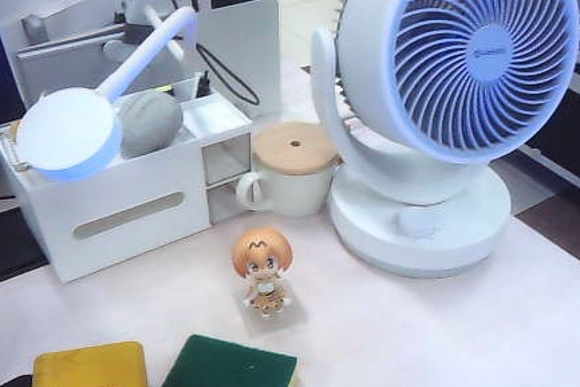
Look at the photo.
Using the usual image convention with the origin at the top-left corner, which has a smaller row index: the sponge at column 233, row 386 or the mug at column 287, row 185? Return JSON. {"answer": "the mug"}
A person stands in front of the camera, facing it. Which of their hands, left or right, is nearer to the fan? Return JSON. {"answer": "left"}
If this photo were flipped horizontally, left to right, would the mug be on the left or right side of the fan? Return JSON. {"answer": "right"}
